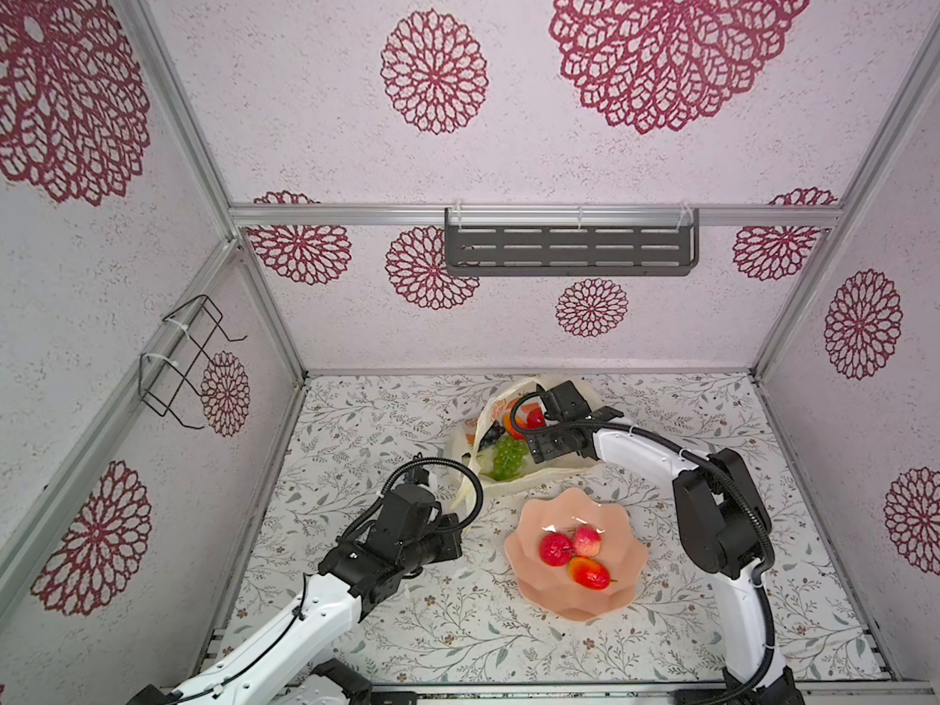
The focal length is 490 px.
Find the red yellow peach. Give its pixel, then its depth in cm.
(588, 541), 88.5 cm
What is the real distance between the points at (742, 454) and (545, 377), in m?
0.514
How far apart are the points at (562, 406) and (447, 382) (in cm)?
47.7
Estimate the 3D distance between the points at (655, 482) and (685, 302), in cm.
63.7
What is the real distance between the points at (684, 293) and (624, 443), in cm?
58.3
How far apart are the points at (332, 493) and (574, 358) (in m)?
0.673
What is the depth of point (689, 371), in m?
1.259
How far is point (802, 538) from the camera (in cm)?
96.0
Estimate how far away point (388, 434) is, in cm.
111.8
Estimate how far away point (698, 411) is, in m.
1.162
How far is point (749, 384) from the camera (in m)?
1.224
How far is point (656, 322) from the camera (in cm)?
118.6
